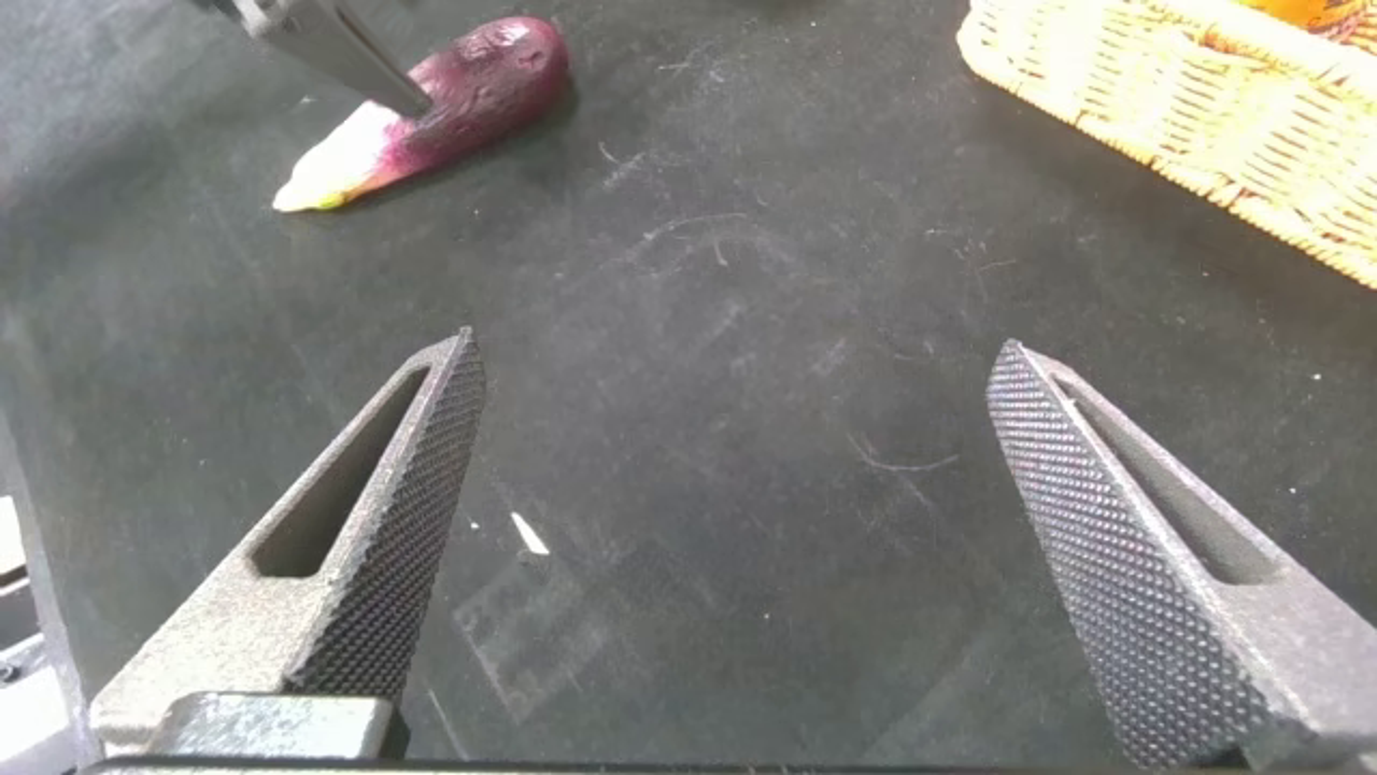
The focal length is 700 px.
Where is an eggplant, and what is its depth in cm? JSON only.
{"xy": [495, 82], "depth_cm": 32.2}
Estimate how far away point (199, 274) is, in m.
0.371
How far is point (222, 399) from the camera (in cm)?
33.4
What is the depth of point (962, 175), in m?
0.278
